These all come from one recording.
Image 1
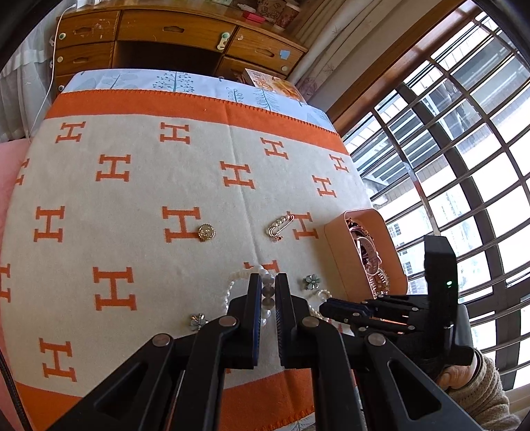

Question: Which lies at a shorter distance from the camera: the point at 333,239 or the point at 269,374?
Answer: point at 269,374

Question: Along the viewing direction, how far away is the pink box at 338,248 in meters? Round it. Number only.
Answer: 0.31

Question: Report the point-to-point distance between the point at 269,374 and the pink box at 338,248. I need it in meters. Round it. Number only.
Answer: 0.21

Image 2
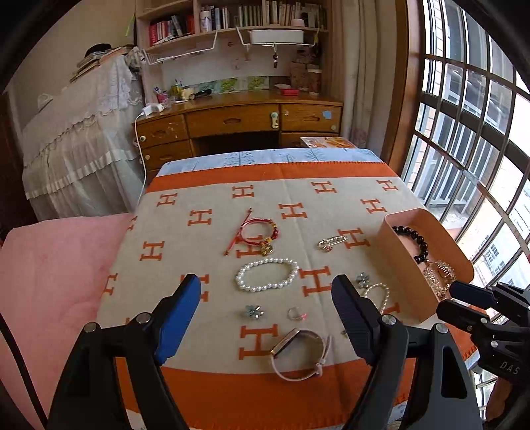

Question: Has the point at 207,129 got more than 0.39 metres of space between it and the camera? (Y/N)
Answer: Y.

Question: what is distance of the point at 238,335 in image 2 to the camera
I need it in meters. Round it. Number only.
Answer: 0.22

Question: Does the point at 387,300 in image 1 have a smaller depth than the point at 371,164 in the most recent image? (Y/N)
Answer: Y.

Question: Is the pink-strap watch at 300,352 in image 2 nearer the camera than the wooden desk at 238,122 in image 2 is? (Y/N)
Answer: Y.

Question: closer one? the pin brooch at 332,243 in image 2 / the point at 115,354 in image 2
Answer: point at 115,354 in image 2

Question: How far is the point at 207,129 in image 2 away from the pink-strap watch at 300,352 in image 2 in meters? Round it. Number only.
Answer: 1.08

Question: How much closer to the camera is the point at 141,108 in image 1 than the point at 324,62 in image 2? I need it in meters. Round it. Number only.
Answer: 0.69

